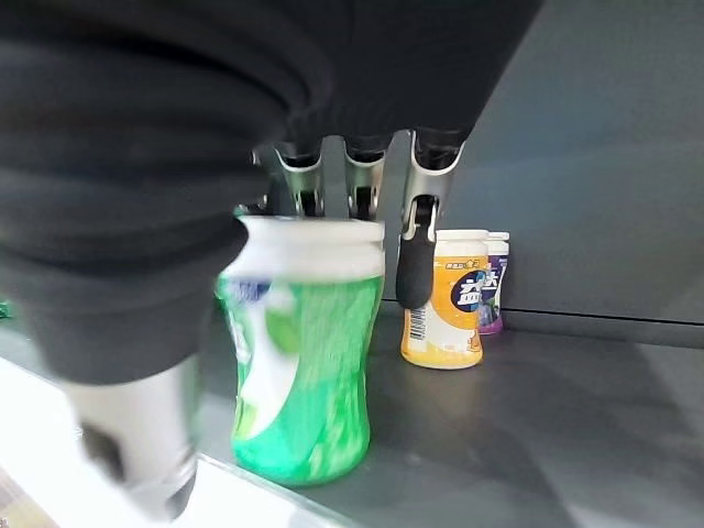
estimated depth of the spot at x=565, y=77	26 cm
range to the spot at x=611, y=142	26 cm
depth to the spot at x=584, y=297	28 cm
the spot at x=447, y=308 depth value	22 cm
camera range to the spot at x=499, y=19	6 cm
